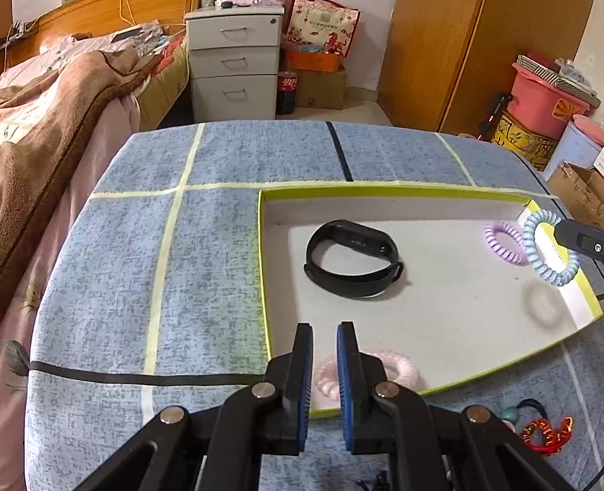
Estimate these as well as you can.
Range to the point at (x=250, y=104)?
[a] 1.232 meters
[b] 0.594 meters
[a]
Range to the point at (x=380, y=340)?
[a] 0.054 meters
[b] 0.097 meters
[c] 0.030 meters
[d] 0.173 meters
[d]
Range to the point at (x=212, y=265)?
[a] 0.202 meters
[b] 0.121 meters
[a]
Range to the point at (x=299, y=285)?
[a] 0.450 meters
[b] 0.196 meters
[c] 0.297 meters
[b]
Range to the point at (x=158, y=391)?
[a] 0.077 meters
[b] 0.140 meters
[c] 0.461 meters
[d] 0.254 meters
[b]
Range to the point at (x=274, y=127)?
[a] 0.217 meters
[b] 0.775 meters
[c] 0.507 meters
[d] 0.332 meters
[d]
